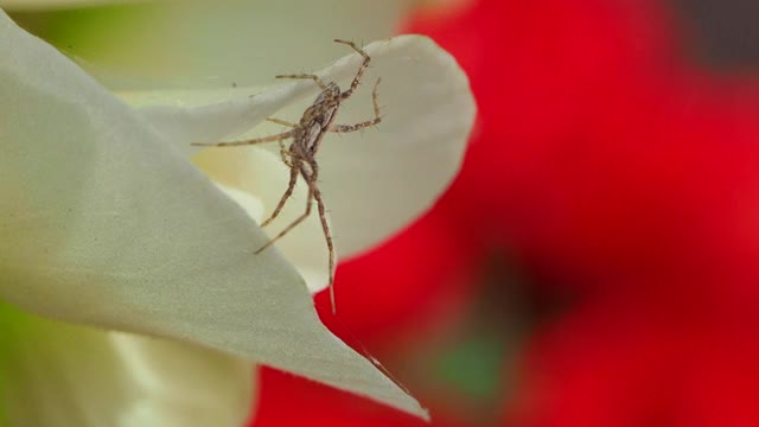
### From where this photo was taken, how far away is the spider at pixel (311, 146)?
132 mm, roughly.

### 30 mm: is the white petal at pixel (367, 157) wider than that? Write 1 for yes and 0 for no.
0

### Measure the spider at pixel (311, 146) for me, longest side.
close to 19 mm

